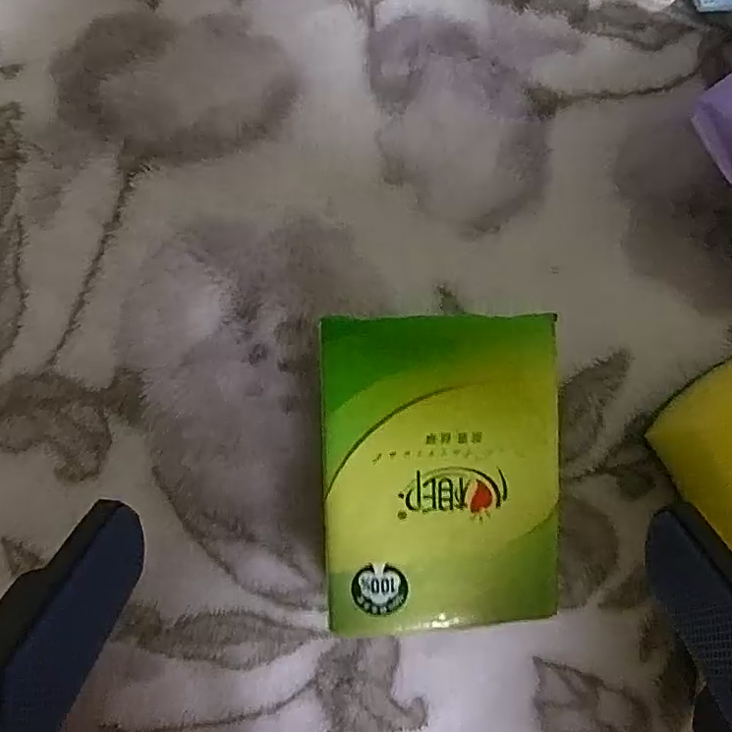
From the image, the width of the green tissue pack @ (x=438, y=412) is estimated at 1.8 inches.
